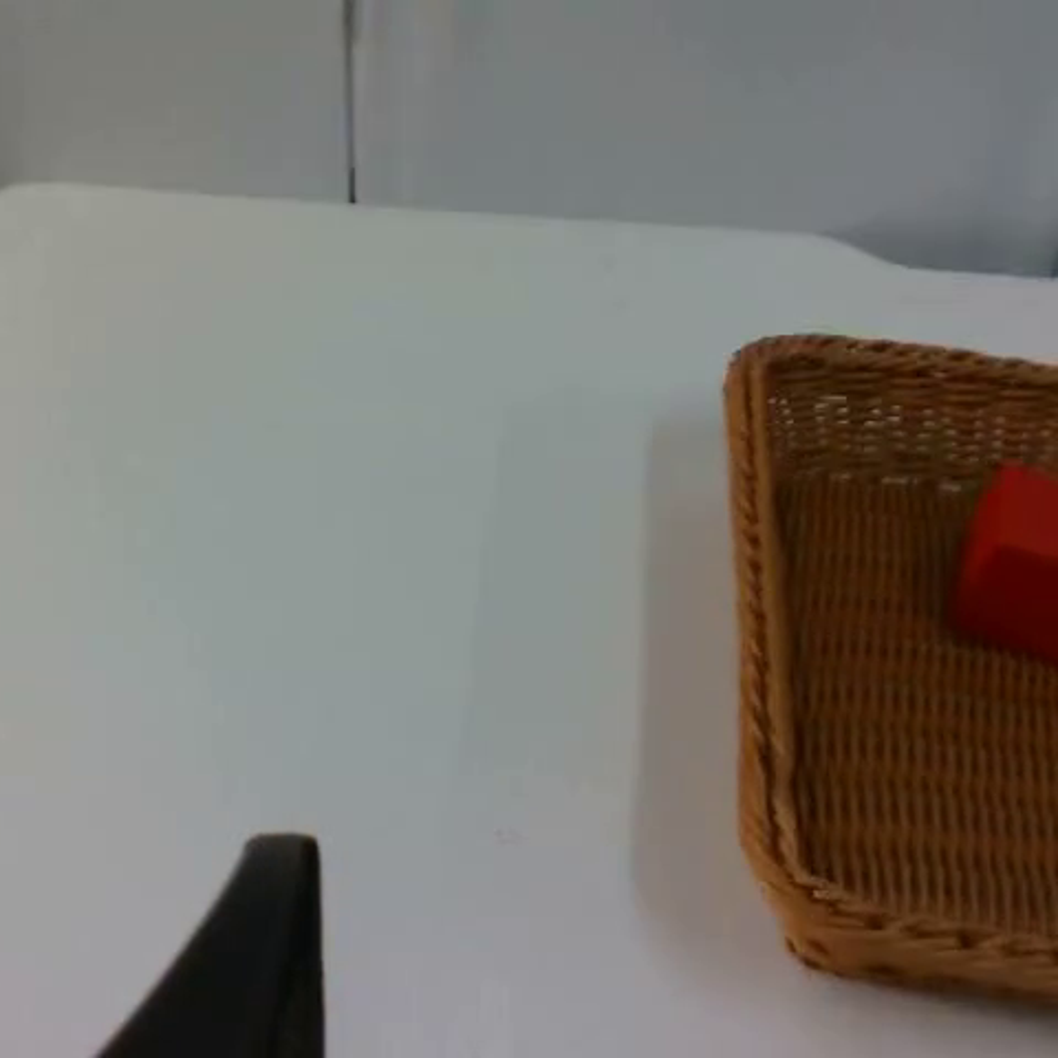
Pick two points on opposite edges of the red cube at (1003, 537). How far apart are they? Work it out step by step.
Physical span ≈ 6.8 cm
Opposite edges: (1003, 468), (1003, 646)
Span in the image = 646 - 468 = 178 px
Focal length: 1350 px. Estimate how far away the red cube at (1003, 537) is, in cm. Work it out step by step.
Distance from the camera = focal length · physical span / span in the image = 1350 · 6.8 / 178 = 51.6 cm
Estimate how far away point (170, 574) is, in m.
0.56
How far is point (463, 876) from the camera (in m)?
0.46
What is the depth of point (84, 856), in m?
0.46
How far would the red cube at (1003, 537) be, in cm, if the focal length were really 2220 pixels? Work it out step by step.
Distance from the camera = focal length · physical span / span in the image = 2220 · 6.8 / 178 = 84.8 cm
